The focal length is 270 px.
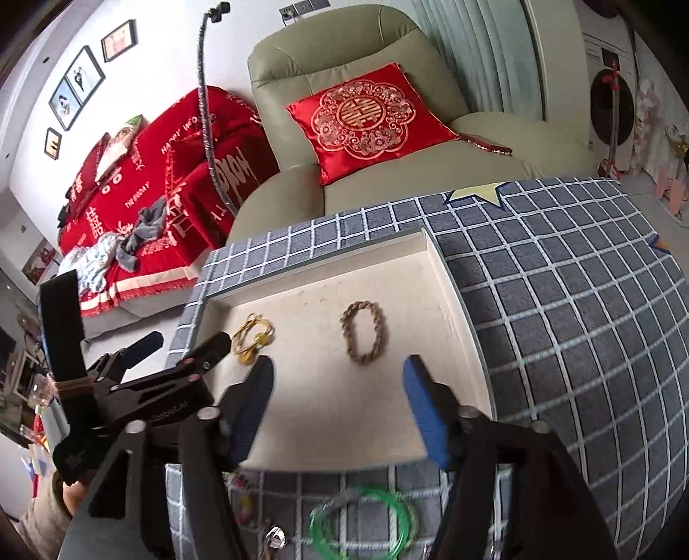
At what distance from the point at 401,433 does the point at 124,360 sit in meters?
0.250

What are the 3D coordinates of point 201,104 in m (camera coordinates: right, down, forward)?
(-0.335, -0.469, 0.464)

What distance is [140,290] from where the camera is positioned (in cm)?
99.1

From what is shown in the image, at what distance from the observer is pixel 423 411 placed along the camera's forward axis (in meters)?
0.087

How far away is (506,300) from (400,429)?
0.150 metres

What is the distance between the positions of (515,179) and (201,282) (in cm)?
63.3

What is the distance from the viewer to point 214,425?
2.74 inches

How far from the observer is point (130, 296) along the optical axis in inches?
40.49

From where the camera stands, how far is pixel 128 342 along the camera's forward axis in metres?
1.439

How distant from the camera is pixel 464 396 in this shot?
0.179m

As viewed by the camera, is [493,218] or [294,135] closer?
[493,218]

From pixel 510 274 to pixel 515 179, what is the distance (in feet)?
1.125

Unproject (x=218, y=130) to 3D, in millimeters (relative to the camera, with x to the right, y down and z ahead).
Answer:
(-567, -781, 995)

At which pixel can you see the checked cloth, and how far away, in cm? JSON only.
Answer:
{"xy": [560, 302], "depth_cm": 18.6}

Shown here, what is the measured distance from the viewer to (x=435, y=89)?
27.25 inches

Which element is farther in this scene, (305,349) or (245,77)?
(245,77)

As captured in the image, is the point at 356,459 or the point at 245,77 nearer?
the point at 356,459

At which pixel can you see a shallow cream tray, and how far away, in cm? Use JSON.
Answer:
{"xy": [327, 422], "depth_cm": 20.5}

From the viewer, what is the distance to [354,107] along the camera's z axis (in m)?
0.641

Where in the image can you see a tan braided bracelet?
(364, 331)

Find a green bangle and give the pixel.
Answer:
(362, 524)
